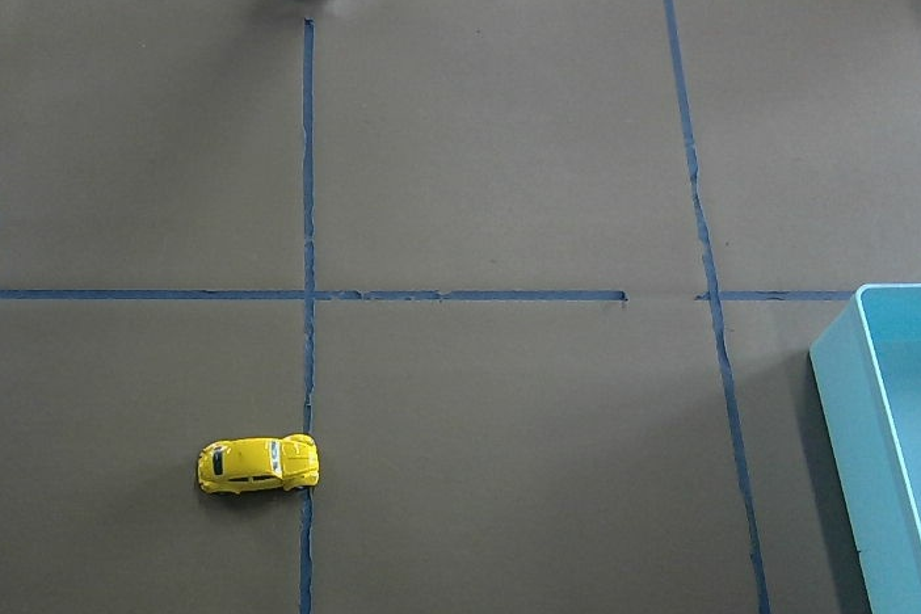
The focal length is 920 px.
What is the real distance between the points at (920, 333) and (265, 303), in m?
0.63
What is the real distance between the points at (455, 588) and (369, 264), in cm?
32.7
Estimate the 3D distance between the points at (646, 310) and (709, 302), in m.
0.06
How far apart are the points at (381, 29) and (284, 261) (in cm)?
31.3
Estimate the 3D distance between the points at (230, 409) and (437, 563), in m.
0.24
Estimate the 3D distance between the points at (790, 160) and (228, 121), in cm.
59.0
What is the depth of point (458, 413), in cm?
85.8
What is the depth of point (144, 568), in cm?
80.2
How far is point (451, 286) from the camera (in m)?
0.90
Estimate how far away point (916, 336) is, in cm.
88.0
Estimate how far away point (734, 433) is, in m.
0.85
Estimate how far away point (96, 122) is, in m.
0.97
